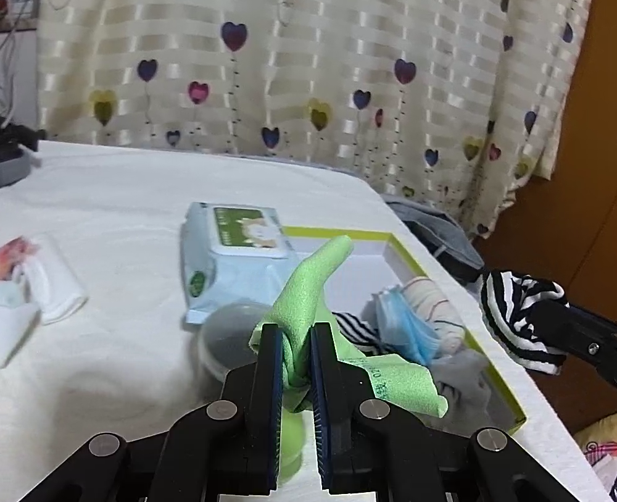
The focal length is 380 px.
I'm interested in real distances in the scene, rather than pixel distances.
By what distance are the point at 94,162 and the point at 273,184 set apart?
0.922 ft

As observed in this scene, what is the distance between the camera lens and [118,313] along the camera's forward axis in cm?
29.3

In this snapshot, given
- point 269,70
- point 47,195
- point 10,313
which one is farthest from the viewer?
point 269,70

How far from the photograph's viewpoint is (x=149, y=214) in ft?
1.405

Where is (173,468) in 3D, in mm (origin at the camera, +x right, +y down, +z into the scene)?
(-24, 41, 59)

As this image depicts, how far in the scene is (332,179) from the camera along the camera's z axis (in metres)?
0.655

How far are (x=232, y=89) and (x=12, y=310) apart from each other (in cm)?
67.0

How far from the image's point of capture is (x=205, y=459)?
0.063m

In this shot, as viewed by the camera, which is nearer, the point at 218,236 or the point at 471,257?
the point at 218,236

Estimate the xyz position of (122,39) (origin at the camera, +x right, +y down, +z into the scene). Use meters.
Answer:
(-0.344, -0.392, 0.567)

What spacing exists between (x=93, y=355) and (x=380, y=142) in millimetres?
851

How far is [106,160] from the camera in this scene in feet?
1.674

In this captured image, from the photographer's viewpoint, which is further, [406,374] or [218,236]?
[218,236]

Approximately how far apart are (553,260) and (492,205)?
0.247 metres

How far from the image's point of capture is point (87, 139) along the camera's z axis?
0.630 metres

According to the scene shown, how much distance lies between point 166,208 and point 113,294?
6.51 inches

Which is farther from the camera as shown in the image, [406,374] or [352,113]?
[352,113]

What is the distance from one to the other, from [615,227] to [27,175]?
4.036 ft

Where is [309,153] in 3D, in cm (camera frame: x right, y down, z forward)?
(0.3, -23.1, 88.4)

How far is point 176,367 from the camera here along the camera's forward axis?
269 mm

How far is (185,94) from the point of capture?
695 mm

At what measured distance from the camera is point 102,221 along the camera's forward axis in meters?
0.392

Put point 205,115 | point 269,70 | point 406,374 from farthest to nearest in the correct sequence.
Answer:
point 205,115 > point 269,70 > point 406,374
